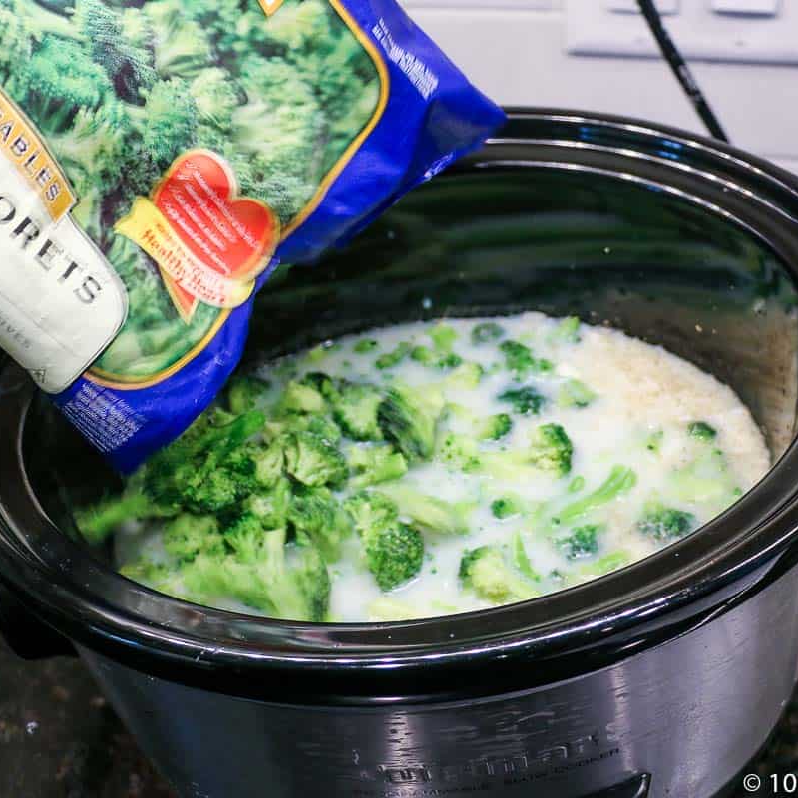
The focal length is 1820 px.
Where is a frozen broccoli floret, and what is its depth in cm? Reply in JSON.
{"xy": [264, 574], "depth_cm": 73.6}
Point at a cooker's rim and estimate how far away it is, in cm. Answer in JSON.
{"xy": [531, 625], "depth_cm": 59.3}
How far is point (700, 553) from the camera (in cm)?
61.2
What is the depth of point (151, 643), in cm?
61.0
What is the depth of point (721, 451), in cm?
83.0
